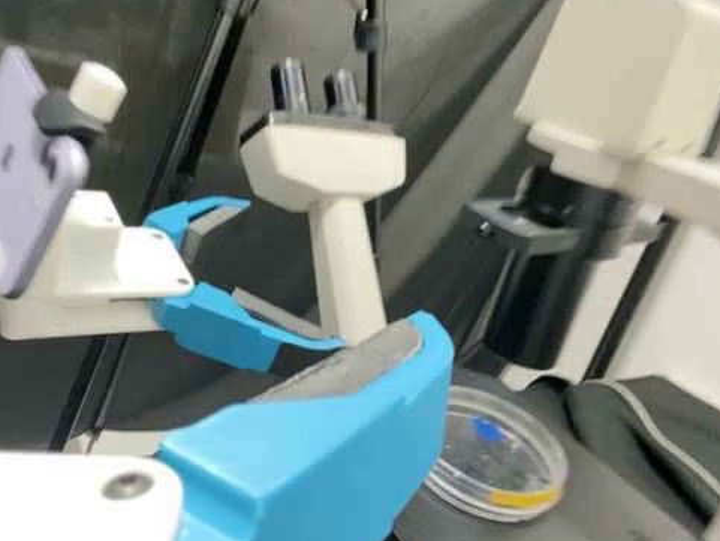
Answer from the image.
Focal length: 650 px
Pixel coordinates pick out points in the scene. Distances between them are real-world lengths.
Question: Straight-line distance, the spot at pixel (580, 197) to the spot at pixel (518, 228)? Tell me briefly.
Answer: Around 37 mm.

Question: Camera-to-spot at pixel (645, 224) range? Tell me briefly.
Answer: Roughly 341 mm.

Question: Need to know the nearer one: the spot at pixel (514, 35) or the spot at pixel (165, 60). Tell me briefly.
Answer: The spot at pixel (165, 60), by the look of it.

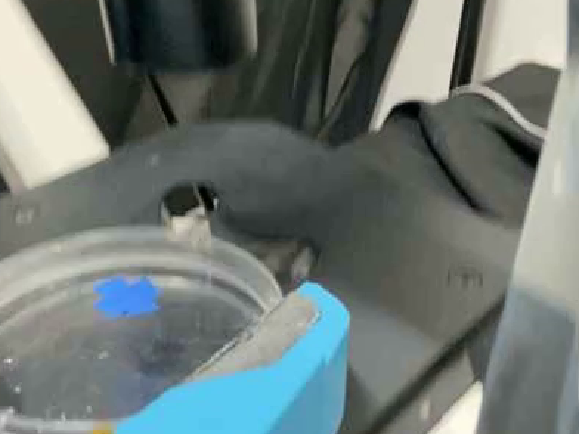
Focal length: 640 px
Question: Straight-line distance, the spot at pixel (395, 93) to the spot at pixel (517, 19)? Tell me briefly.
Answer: Around 333 mm.

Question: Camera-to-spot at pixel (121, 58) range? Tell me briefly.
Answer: Roughly 201 mm.

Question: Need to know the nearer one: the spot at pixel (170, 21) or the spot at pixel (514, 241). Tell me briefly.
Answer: The spot at pixel (170, 21), by the look of it.

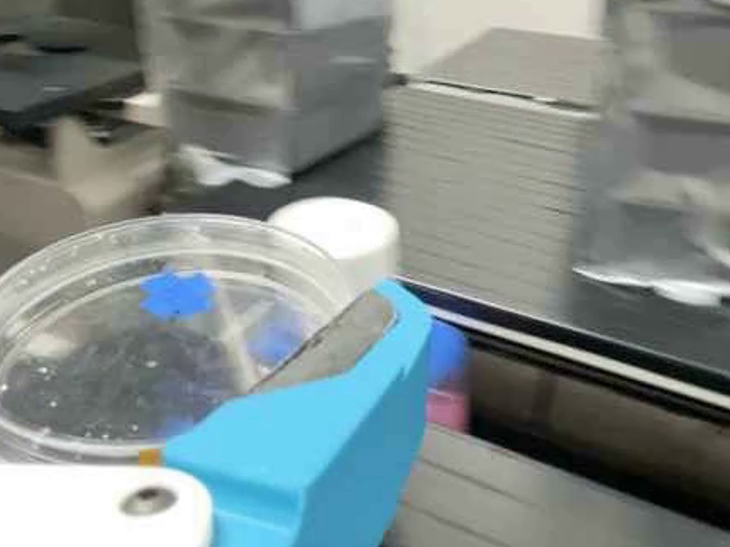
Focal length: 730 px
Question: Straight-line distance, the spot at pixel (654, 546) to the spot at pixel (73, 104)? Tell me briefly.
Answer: Around 368 mm.

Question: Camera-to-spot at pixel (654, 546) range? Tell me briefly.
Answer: Roughly 191 mm.

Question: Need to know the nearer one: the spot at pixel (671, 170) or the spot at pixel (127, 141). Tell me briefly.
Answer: The spot at pixel (671, 170), by the look of it.

